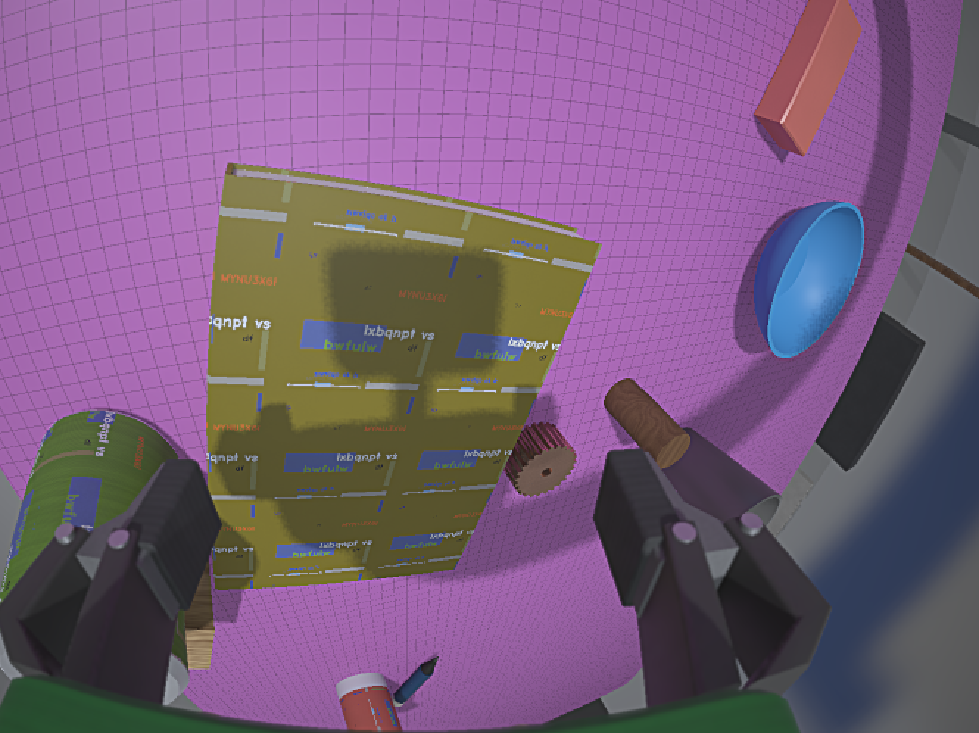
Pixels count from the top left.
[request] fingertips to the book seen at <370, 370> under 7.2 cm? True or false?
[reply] False
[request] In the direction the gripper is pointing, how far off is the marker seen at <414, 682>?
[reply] Approx. 15.6 cm
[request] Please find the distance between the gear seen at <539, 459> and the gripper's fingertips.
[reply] Approx. 17.6 cm
